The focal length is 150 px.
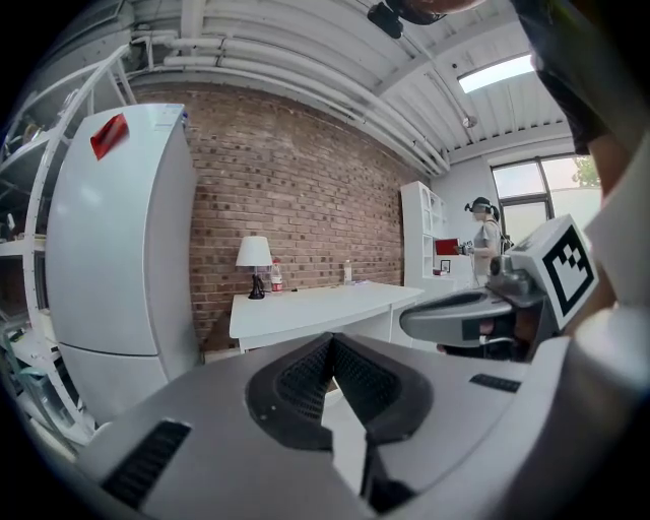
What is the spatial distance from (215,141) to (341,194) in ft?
3.672

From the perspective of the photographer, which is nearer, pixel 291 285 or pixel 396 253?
pixel 291 285

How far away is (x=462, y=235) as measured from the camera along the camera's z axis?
2.089 meters

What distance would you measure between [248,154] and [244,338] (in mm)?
1177

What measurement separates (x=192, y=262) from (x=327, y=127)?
1682 mm

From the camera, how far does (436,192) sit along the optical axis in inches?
95.46

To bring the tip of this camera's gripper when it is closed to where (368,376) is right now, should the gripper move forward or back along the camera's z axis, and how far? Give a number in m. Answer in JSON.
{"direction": "back", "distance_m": 0.044}

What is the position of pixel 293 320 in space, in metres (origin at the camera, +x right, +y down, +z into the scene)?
(-0.130, 0.238, 0.562)

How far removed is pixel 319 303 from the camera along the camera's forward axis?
806 mm

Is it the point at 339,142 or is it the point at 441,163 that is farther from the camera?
the point at 441,163

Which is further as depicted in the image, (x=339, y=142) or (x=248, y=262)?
(x=339, y=142)

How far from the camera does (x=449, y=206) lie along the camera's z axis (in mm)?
2248

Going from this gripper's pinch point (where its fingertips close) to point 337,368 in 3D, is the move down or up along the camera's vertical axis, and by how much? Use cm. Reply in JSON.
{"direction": "down", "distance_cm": 2.3}

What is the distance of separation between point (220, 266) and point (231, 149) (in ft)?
2.737

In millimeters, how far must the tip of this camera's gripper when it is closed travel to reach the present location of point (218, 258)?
1025

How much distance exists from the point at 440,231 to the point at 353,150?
1639mm

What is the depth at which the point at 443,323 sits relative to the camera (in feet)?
0.358

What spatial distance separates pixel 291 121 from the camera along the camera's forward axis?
108.8 cm

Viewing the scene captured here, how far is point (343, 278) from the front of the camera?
1.378m

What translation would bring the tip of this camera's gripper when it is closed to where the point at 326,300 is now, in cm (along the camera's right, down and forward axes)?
(-0.9, 18.5, 75.8)

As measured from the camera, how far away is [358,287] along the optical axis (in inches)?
48.29

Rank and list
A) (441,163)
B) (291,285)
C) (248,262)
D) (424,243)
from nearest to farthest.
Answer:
(248,262)
(291,285)
(424,243)
(441,163)

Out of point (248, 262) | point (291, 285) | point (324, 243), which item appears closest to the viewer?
point (248, 262)

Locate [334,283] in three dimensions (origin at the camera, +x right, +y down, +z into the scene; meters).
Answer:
(0.069, 0.219, 1.325)

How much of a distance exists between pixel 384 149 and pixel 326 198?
1324 mm

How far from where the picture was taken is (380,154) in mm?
1698

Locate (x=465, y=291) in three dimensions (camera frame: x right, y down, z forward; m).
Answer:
(0.167, 0.040, 0.145)
